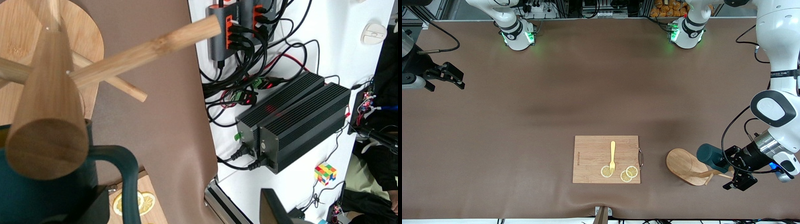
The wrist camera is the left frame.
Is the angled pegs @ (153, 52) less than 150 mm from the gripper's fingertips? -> yes
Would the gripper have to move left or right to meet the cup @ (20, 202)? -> left
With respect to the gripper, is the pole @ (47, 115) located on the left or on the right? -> left
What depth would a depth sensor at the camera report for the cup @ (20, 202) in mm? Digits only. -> 112
